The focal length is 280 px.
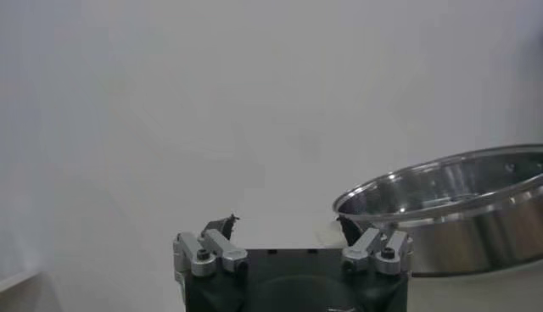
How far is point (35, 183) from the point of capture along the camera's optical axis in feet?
2.117

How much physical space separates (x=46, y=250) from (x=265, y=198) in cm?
53.3

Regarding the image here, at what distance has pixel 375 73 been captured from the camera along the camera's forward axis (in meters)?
0.754

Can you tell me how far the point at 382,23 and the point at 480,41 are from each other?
0.320 meters

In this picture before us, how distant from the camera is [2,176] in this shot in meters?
0.635

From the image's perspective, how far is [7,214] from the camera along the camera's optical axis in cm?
64.1

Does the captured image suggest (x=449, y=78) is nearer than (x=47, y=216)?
No

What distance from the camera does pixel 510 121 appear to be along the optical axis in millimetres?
825

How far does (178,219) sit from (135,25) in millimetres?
478

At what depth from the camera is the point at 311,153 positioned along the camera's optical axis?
2.389ft

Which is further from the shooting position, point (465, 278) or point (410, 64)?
point (410, 64)

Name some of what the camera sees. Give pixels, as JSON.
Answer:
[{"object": "steamer", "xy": [450, 204]}]

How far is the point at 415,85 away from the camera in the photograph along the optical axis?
774 millimetres

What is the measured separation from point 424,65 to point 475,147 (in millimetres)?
282

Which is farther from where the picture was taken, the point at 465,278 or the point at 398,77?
the point at 398,77

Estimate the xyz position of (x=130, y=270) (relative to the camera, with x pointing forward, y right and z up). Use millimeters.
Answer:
(677, -349, -276)

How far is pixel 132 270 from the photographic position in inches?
26.68

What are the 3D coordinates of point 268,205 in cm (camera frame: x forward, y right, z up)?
(71.5, -1.1, -12.4)
